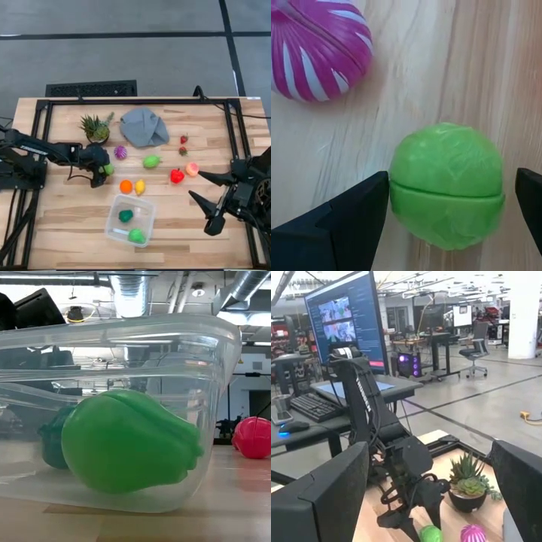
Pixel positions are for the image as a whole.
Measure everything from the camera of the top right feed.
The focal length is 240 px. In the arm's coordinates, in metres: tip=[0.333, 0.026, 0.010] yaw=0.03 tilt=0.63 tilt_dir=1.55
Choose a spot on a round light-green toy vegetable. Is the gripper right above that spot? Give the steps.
Round light-green toy vegetable: pixel (446, 184)
Going straight down, the gripper lands at: (451, 180)
Error right in the picture ~ -0.004 m
Error up in the picture ~ -0.004 m
Picture right, in the arm's axes = (cos(yaw), sin(yaw)) = (cos(0.03), sin(0.03)) = (1.000, 0.030)
Picture up, in the arm's axes = (-sin(yaw), cos(yaw)) = (-0.030, 1.000)
Move = error right * picture right + error up * picture up = -0.004 * (1.000, 0.030) + (-0.004) * (-0.030, 1.000) = (-0.004, -0.004) m
New position = tip + move = (0.333, 0.026) + (-0.004, -0.004) = (0.329, 0.022) m
Distance to move = sqrt((-0.004)**2 + (-0.004)**2) = 0.006 m
Lined up (within 0.02 m)? 0.006 < 0.02, so yes
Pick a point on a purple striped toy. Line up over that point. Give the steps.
Purple striped toy: pixel (309, 47)
Going straight down, the gripper lands at: (451, 180)
Error right in the picture ~ -0.058 m
Error up in the picture ~ 0.049 m
Picture right, in the arm's axes = (cos(yaw), sin(yaw)) = (cos(0.03), sin(0.03)) = (1.000, 0.030)
Picture up, in the arm's axes = (-sin(yaw), cos(yaw)) = (-0.030, 1.000)
Move = error right * picture right + error up * picture up = -0.058 * (1.000, 0.030) + 0.049 * (-0.030, 1.000) = (-0.059, 0.047) m
New position = tip + move = (0.333, 0.026) + (-0.059, 0.047) = (0.274, 0.073) m
Distance to move = sqrt((-0.059)**2 + 0.047**2) = 0.075 m
Lined up before the move (within 0.02 m)? 0.075 >= 0.02, so no
